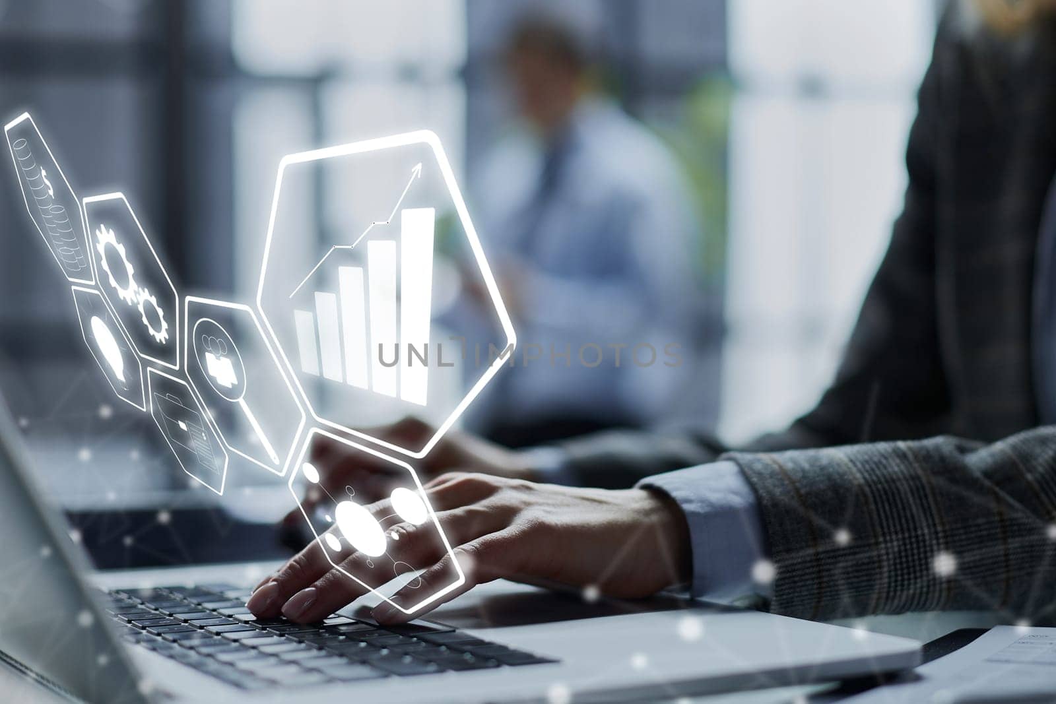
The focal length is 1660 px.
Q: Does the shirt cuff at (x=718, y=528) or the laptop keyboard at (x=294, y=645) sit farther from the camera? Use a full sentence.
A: Given the shirt cuff at (x=718, y=528) and the laptop keyboard at (x=294, y=645), the farther one from the lens is the shirt cuff.
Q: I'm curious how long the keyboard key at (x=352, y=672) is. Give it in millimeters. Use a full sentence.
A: The estimate for the length of the keyboard key at (x=352, y=672) is 21 millimeters.
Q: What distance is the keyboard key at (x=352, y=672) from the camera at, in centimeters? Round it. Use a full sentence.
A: The depth of the keyboard key at (x=352, y=672) is 55 centimeters.
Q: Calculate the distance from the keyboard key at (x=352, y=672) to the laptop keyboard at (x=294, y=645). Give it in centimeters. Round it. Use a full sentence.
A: Measured point to point, the keyboard key at (x=352, y=672) and the laptop keyboard at (x=294, y=645) are 5 centimeters apart.
